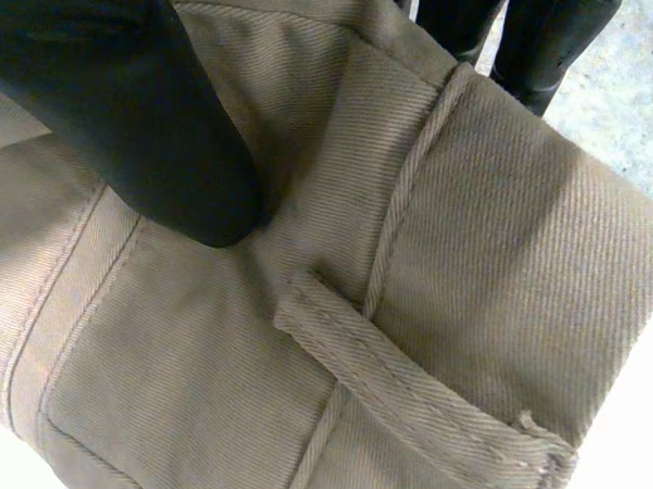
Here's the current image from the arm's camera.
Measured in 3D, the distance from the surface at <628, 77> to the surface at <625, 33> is 4.9 cm.
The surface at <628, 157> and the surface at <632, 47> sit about 12.9 cm from each other.
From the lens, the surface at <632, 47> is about 57.7 cm away.
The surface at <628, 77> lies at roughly 59.0 cm from the camera.
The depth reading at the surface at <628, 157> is 62.3 cm.
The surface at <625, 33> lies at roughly 57.6 cm from the camera.
